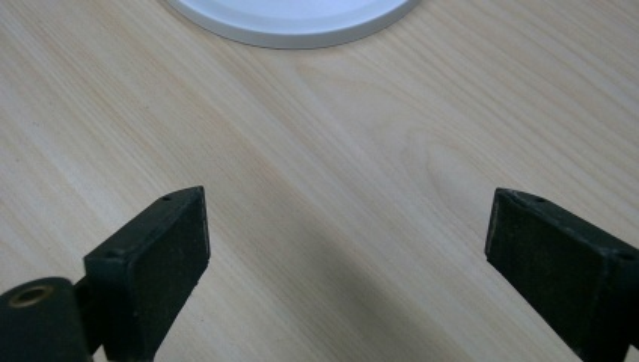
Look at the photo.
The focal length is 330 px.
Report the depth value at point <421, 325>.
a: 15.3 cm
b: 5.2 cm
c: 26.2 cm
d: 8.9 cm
a
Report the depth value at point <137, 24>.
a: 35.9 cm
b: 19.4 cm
b
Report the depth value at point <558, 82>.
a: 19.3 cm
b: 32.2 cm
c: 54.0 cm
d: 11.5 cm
a
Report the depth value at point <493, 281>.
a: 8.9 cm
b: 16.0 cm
b
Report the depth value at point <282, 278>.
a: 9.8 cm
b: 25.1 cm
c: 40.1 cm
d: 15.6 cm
d
